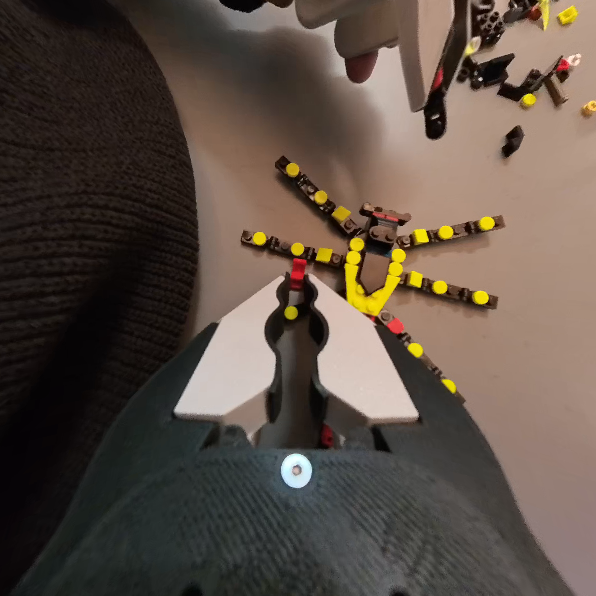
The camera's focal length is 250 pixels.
Checking: how far is pixel (157, 267) from my camera right now?
a. 37 millimetres b. 126 millimetres c. 20 millimetres d. 69 millimetres
Answer:
b
Depth reading at pixel (544, 32)?
a. 183 millimetres b. 62 millimetres c. 36 millimetres d. 107 millimetres
Answer:
a
is pixel (202, 77) closer than 420 millimetres to the camera
a. No b. Yes
Answer:
b
